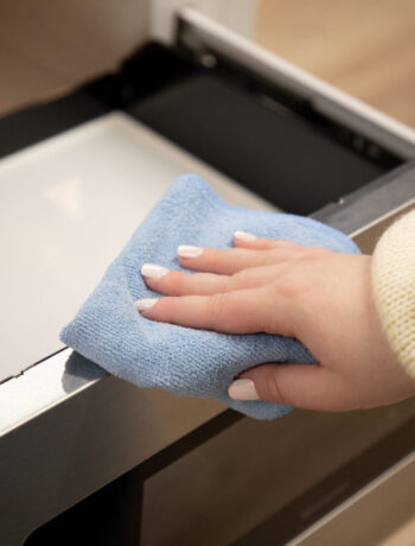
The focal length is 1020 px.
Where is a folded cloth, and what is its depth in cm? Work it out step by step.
Location: (174, 343)
Opposite edges: (115, 374), (272, 213)
Size in pixels = sqrt((272 - 115)^2 + (374 - 213)^2) = 225 px
Real size ≈ 12.5 cm
Depth = focal length * real size / size in pixels = 1020 * 12.5 / 225 = 56.7 cm
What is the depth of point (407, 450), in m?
0.83
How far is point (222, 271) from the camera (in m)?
0.61
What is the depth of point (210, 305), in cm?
57.7
